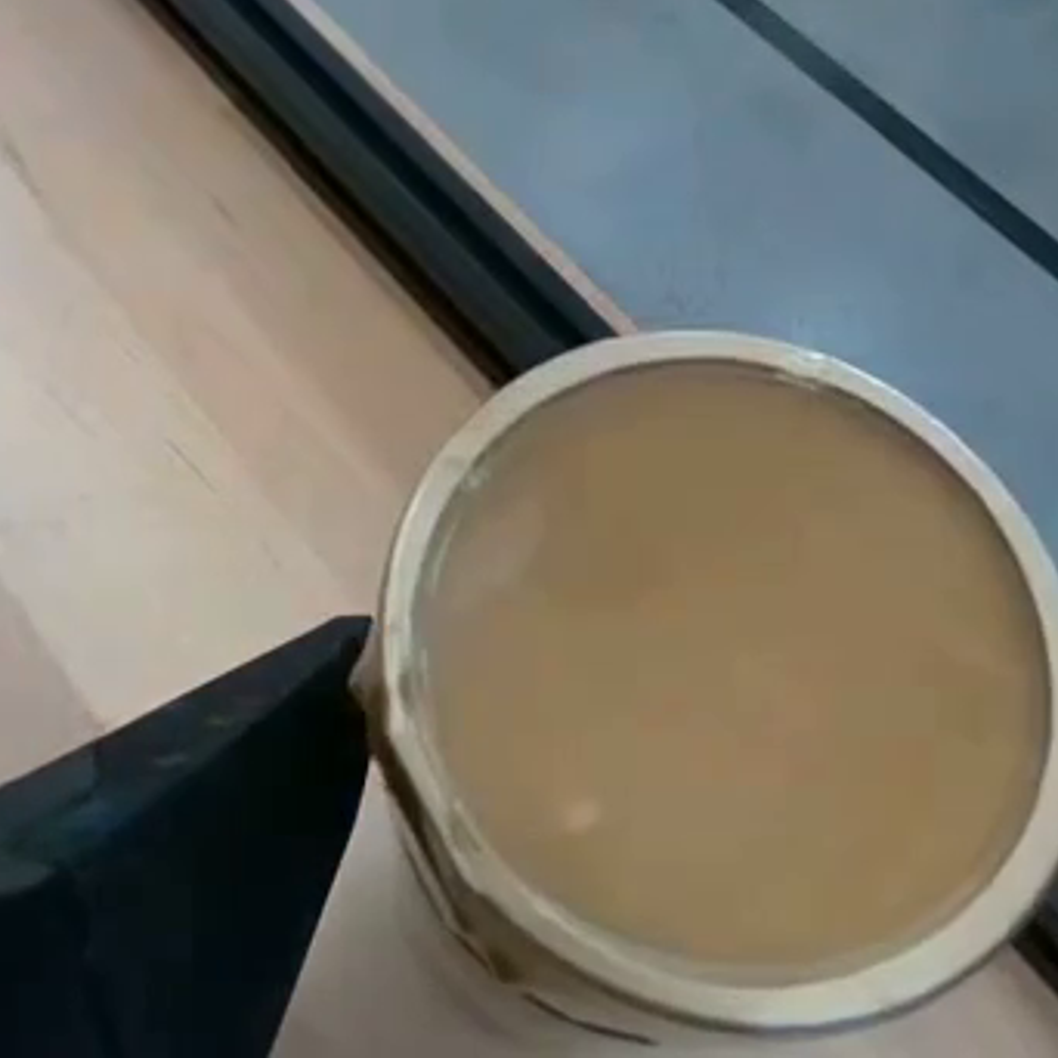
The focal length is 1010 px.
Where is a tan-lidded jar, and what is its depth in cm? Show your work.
Location: (722, 669)
Endpoints: (394, 791), (1057, 578)
Apparent span = √((1057 − 394)² + (791 − 578)²) = 696 px
Physical span ≈ 5.8 cm
Distance from the camera = focal length × physical span ÷ apparent span = 1010 × 5.8 ÷ 696 = 8.4 cm
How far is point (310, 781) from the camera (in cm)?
9.0
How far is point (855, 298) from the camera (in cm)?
145.7
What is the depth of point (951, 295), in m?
1.493
